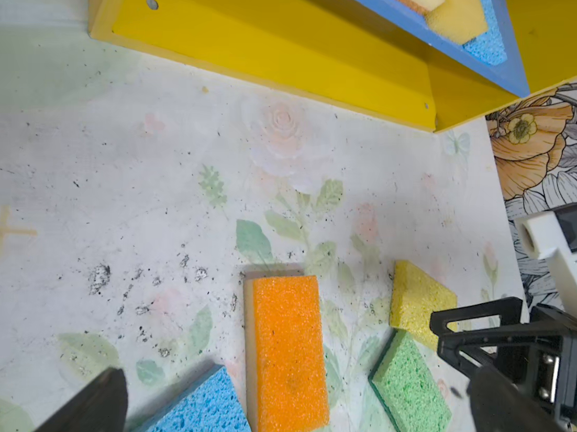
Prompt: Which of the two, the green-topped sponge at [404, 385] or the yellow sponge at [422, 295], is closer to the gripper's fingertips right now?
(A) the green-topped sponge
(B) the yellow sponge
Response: (A)

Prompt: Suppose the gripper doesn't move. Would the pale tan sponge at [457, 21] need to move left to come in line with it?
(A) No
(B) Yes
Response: (B)

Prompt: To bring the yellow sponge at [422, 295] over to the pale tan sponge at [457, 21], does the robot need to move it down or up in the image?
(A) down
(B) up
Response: (B)

